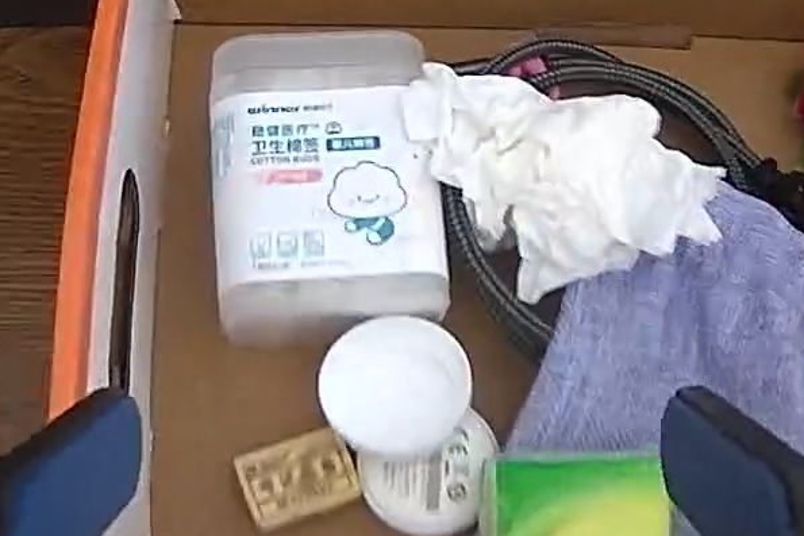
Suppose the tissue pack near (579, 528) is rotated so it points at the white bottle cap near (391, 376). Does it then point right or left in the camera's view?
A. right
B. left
B
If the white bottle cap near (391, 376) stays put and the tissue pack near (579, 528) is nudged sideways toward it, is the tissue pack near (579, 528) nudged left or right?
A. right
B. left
B
